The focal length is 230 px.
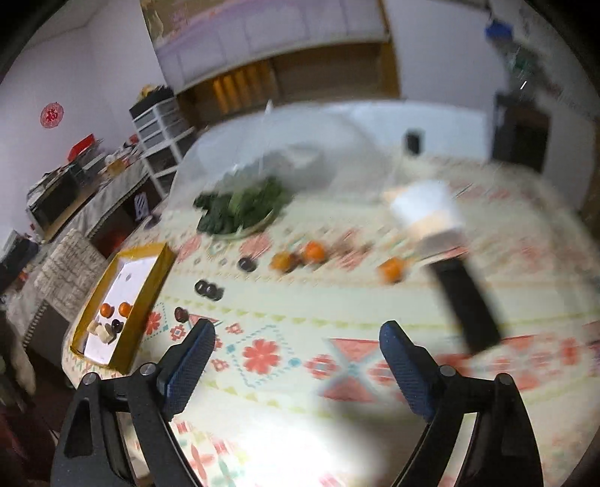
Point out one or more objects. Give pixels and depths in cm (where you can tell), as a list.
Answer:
- yellow-rimmed box [153,284]: 41.4 cm
- clear mesh cover [281,149]
- patterned tablecloth [270,378]: 26.2 cm
- white cylinder container [428,213]: 31.0 cm

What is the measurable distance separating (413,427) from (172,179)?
1.919 m

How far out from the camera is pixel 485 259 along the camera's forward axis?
293 mm

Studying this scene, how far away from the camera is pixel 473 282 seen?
0.869 feet

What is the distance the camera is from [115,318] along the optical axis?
39.7 centimetres

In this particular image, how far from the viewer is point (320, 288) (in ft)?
1.134

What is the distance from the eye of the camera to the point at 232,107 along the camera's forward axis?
143.0cm

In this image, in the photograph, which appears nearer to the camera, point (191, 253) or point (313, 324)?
point (313, 324)

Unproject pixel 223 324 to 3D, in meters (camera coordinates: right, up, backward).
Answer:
(-0.115, -0.103, -0.338)

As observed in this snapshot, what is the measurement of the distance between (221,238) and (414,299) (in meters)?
0.389

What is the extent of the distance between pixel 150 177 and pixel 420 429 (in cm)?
206.5

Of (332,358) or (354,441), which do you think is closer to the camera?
(354,441)

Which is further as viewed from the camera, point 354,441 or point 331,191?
point 331,191

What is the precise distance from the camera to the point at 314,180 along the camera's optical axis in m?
0.493

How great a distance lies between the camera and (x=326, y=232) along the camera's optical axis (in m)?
0.430

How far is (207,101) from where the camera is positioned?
1.406 metres

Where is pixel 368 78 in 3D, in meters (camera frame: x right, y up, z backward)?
(0.448, 1.133, -1.062)

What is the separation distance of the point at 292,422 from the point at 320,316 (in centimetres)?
14.9
